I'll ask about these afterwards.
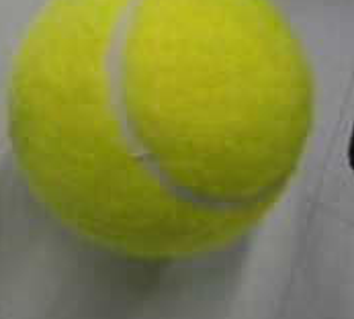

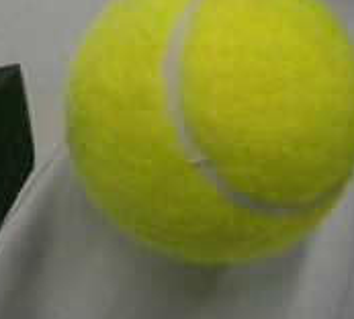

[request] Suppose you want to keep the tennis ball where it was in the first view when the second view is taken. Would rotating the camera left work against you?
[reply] yes
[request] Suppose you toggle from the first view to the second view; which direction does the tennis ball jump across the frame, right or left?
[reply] right
